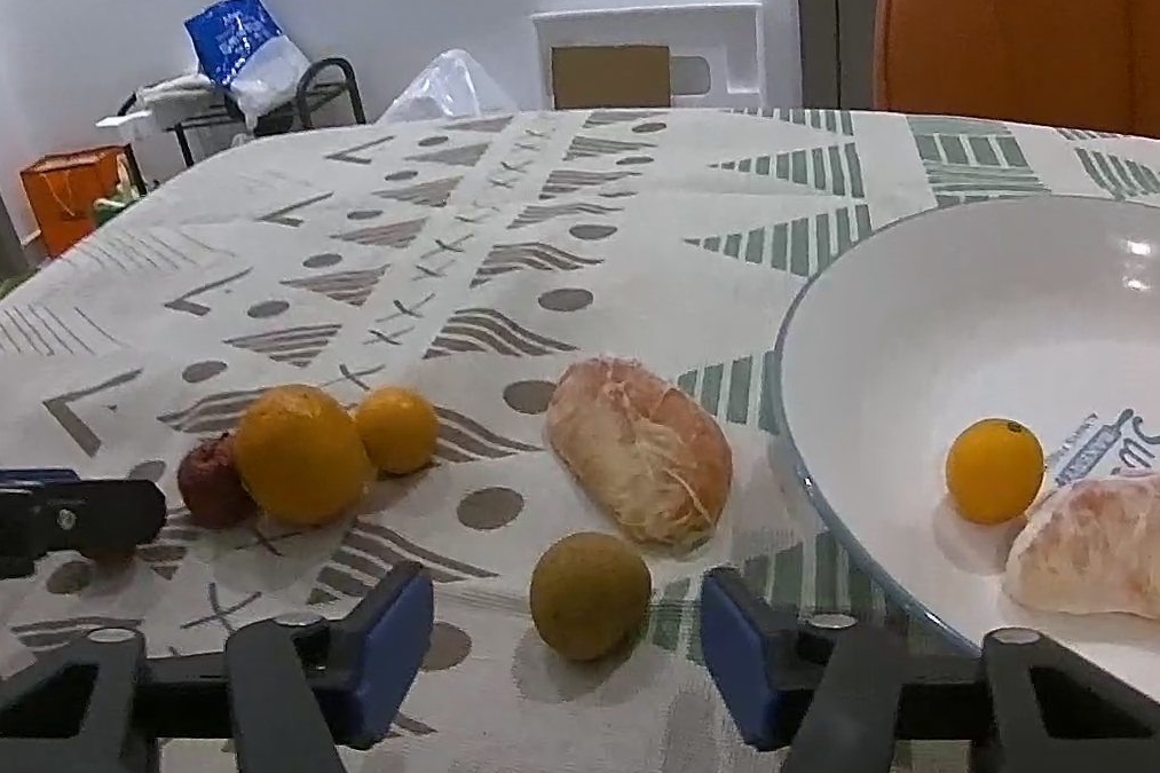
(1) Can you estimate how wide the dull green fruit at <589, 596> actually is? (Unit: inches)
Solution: 1.0 inches
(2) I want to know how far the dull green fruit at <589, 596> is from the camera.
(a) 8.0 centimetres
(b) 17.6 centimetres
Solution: b
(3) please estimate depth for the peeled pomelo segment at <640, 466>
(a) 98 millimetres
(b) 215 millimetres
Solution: b
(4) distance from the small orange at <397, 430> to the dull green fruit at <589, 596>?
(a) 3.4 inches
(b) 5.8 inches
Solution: a
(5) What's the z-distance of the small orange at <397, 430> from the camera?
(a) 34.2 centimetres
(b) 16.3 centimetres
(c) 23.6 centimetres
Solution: c
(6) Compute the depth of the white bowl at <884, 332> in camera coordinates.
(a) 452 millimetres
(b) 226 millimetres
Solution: b
